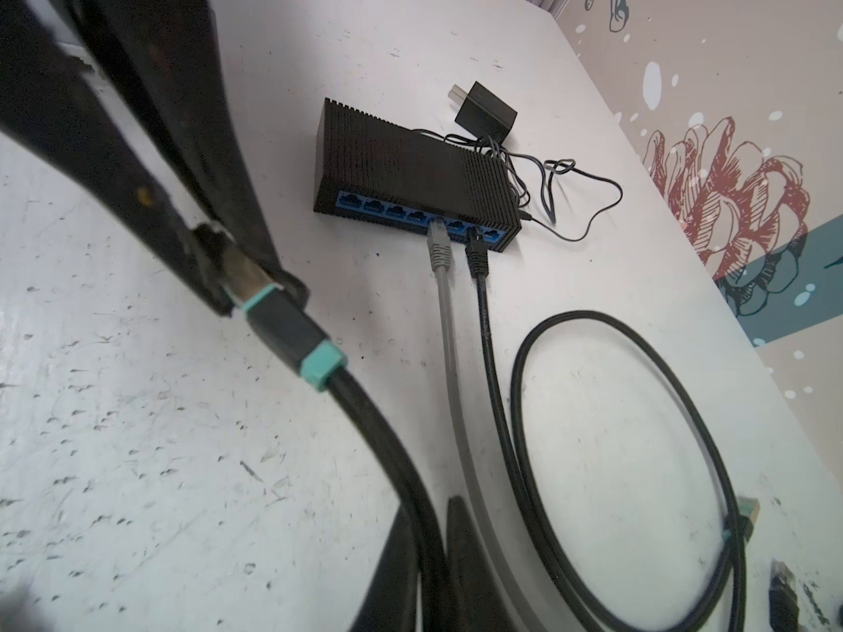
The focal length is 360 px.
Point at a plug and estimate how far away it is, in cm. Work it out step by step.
Location: (486, 117)
Endpoints: (451, 90), (508, 133)
Size in pixels = sqrt((508 - 451)^2 + (133 - 90)^2) = 71 px
Physical size: about 6.4 cm
Depth = focal length * physical size / size in pixels = 360 * 6.4 / 71 = 32.5 cm
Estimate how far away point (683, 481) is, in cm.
25.2
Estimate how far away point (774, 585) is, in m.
0.24
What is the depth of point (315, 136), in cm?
24.4
